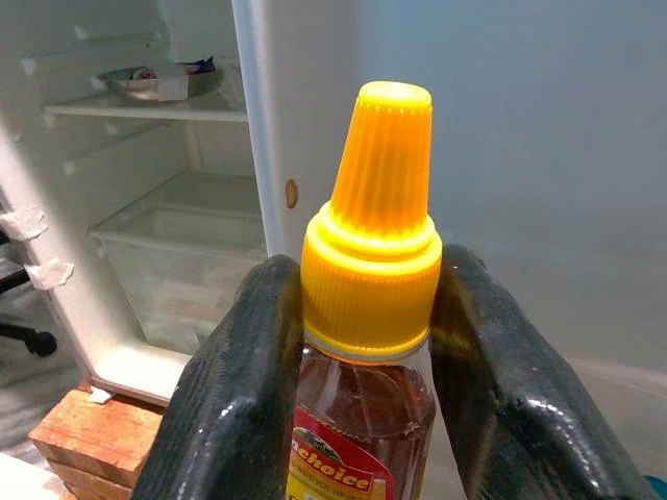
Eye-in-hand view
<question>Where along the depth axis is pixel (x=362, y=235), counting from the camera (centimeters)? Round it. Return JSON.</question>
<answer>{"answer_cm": 7}</answer>
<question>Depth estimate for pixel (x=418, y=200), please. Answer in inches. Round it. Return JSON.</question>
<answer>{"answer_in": 3}</answer>
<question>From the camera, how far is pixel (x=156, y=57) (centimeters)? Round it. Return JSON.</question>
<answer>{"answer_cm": 69}</answer>
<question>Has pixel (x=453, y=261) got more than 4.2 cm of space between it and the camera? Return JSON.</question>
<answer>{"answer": true}</answer>
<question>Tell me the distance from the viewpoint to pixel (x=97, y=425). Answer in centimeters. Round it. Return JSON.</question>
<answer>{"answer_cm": 67}</answer>
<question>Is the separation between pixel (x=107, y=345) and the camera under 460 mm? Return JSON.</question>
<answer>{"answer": false}</answer>
